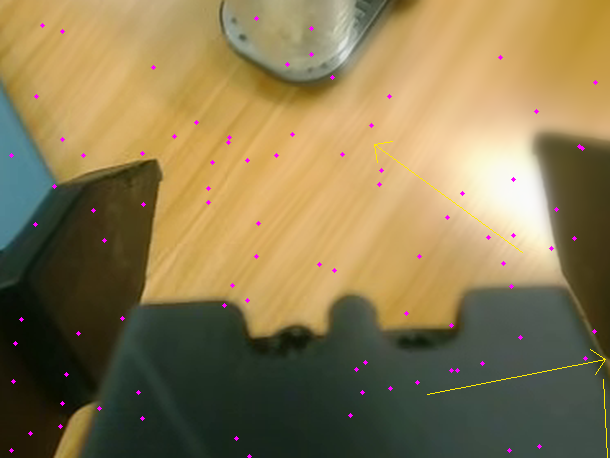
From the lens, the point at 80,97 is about 12.2 in away.
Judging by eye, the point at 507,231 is 10.8 in from the camera.
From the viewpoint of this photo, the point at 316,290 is 11.0 in away.
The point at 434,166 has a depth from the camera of 11.1 in.
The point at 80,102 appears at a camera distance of 12.2 in.
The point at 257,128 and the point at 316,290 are 4.1 in apart.
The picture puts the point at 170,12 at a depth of 12.3 in.
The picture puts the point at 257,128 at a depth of 11.7 in.
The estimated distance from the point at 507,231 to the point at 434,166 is 2.2 in.
